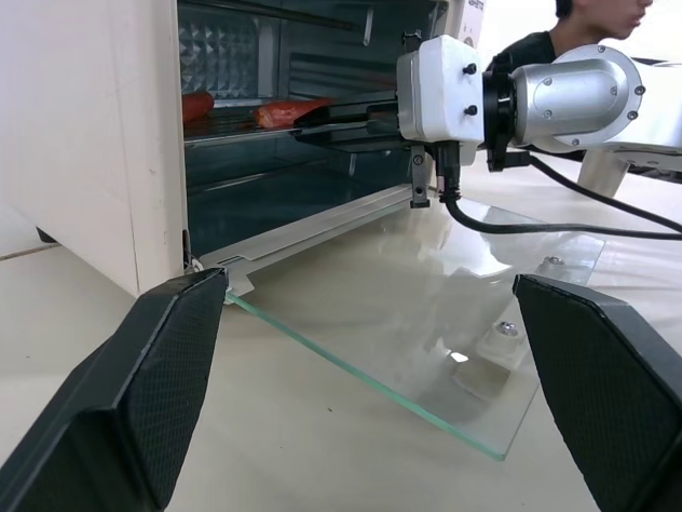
Seen from the camera, point [624, 367] lies at a depth of 2.6in.
The range from the camera to point [652, 377] is 2.4in.
Straight-line distance, point [652, 377] to point [564, 147]: 9.0in.
Relative to the camera, point [451, 134] sits at a depth of 9.1in.
The estimated depth of point [160, 352] from the camera is 2.5in.
The camera sees point [171, 46] at a depth of 6.2in.
The distance from the camera to point [385, 133] is 10.8in.
